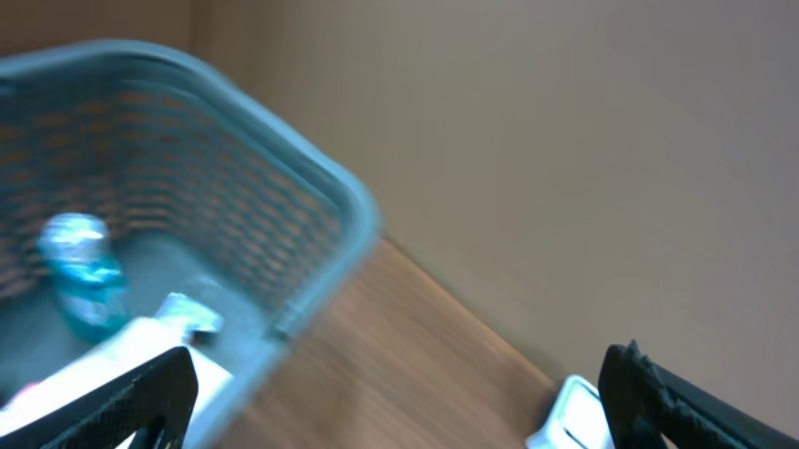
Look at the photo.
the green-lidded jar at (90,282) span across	6.0 cm
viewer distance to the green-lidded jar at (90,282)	34.6 cm
